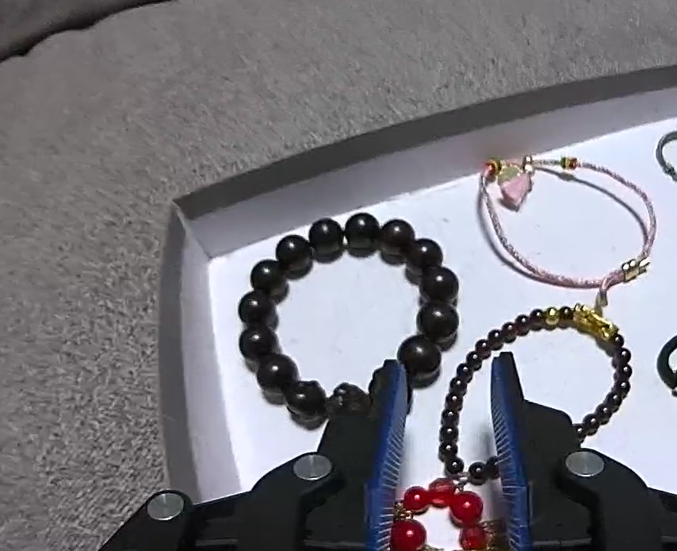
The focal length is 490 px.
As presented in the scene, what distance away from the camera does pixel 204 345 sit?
0.18m

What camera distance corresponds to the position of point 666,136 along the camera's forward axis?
8.07 inches

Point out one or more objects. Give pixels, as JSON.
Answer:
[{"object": "garnet bracelet", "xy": [534, 388]}]

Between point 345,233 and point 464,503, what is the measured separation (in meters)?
0.11

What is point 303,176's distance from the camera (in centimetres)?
20.0

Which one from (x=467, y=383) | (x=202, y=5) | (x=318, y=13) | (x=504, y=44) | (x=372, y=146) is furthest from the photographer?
(x=202, y=5)

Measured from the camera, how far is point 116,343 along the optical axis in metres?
0.19

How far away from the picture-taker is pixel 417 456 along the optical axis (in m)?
0.14

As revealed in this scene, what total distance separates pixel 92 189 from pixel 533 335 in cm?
25.1

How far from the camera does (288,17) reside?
0.38 meters

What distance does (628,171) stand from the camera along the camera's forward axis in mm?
199

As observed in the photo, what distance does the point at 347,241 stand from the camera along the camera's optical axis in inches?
7.99

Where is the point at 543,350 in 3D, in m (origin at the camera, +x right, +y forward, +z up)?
(0.070, 0.157, -0.027)

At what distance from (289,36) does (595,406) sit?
336mm

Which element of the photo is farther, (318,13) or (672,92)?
(318,13)

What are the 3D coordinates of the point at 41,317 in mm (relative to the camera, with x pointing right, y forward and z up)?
(-149, 209, -22)

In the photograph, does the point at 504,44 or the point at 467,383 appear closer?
the point at 467,383

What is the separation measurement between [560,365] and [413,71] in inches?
8.27
